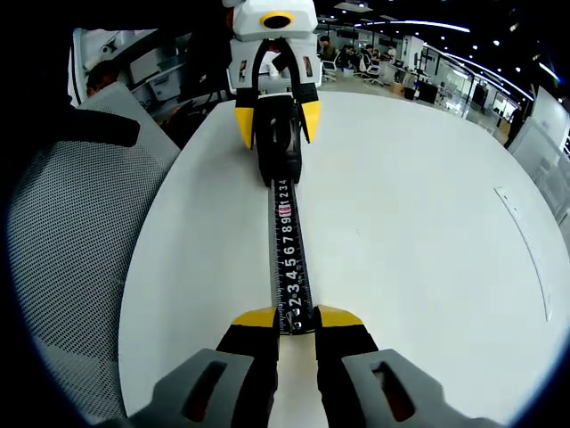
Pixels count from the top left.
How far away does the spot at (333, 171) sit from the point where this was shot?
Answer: The camera is separated from the spot at (333, 171) by 8.7 in.
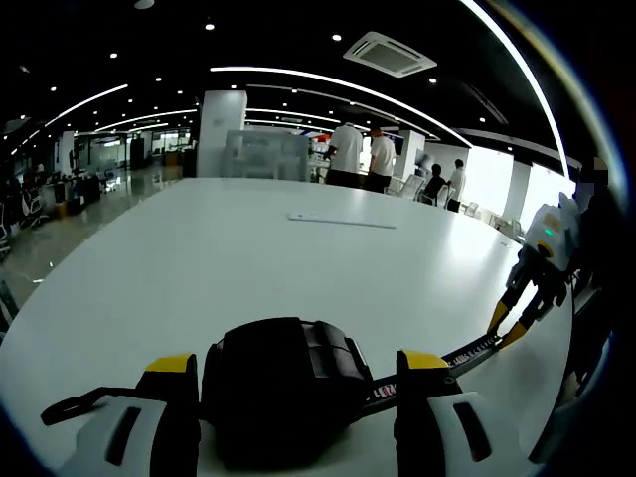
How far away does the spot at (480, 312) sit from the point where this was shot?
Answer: The camera is separated from the spot at (480, 312) by 9.3 in.
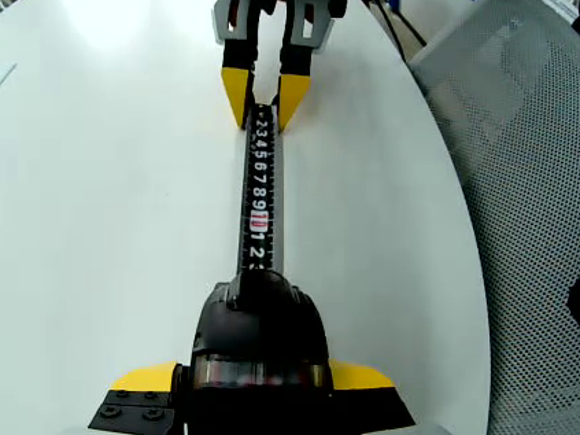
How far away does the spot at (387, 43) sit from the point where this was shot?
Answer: The camera is separated from the spot at (387, 43) by 13.1 in.
